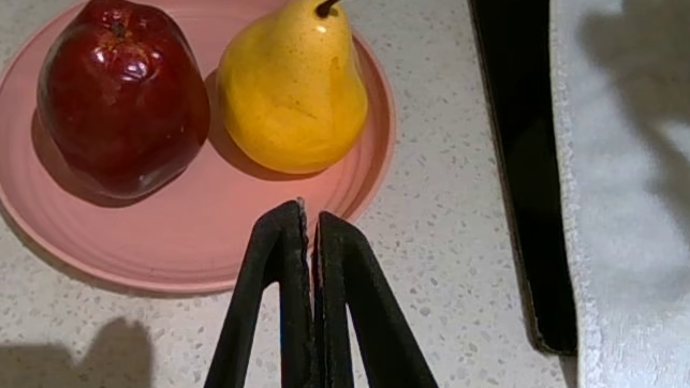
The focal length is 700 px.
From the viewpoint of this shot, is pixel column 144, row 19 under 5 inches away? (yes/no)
No.
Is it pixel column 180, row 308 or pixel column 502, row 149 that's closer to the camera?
Pixel column 180, row 308.
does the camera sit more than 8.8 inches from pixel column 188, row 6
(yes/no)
Yes.
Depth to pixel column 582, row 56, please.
About 17 inches.
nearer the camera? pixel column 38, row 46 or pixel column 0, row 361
Pixel column 0, row 361.
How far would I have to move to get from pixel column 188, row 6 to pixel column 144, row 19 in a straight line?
About 5 inches.
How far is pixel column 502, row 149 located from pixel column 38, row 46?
About 10 inches.
